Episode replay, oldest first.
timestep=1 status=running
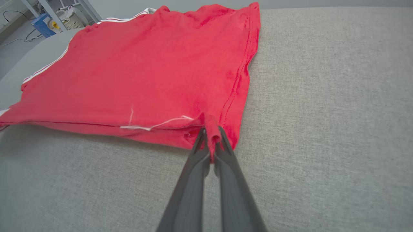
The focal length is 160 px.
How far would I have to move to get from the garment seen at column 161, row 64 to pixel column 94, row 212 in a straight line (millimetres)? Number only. 186
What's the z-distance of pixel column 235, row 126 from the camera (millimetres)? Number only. 148
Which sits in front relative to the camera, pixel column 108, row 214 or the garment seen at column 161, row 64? pixel column 108, row 214
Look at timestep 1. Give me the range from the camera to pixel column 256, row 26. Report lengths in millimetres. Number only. 213
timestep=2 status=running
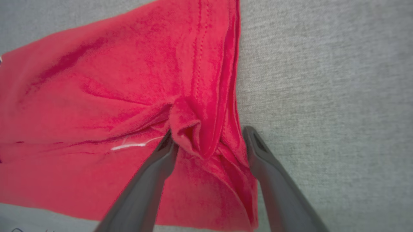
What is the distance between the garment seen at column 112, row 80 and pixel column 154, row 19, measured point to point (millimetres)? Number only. 52
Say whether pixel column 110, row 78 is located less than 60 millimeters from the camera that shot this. no
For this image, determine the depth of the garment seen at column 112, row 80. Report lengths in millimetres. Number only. 112
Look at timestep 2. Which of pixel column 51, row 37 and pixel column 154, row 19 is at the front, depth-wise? pixel column 154, row 19
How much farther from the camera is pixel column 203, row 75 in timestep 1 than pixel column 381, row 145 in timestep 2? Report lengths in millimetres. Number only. 109
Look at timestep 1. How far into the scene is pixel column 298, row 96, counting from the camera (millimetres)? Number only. 161
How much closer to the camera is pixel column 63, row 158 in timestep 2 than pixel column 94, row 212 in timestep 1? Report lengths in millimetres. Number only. 31
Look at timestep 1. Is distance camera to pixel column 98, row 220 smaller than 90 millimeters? no
